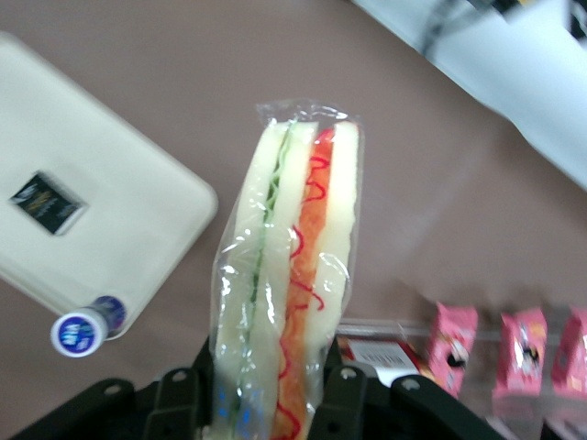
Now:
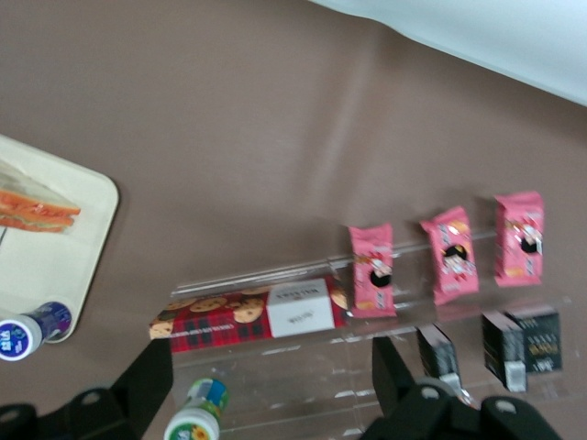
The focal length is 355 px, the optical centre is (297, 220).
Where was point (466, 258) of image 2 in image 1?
[537, 363]
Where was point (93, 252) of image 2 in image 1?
[167, 256]
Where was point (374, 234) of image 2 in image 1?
[459, 315]
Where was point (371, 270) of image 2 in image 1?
[450, 350]
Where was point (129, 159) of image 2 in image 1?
[233, 173]
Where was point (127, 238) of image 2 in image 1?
[207, 251]
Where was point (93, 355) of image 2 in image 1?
[132, 361]
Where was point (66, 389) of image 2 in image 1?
hidden
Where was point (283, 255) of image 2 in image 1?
[357, 308]
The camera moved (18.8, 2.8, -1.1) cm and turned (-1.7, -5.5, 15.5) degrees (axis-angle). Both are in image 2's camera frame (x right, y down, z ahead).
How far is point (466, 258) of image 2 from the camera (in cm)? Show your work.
Same point in image 1: (537, 363)
Lens distortion: small
Corrected for the turn = (537, 363) rotated by (1.7, 5.5, -15.5) degrees = (619, 283)
Shift in x = 619 - 466 = 153 px
Pixels from centre = 619 - 297 = 322 px
Depth = (focal length * move right - pixels from centre * move ahead) / shift = (355 * 18.8 - 322 * (-1.1)) / 153 = (6674 - (-354.2)) / 153 = 7028.2 / 153 = 45.9 cm
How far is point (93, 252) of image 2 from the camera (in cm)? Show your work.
Same point in image 1: (167, 256)
Lens distortion: small
Corrected for the turn = (167, 256) rotated by (1.7, 5.5, -15.5) degrees = (217, 272)
Shift in x = 217 - 93 = 124 px
Pixels from centre = 217 - 297 = -80 px
Depth = (focal length * move right - pixels from centre * move ahead) / shift = (355 * 18.8 - (-80) * (-1.1)) / 124 = (6674 - 88) / 124 = 6586 / 124 = 53.1 cm
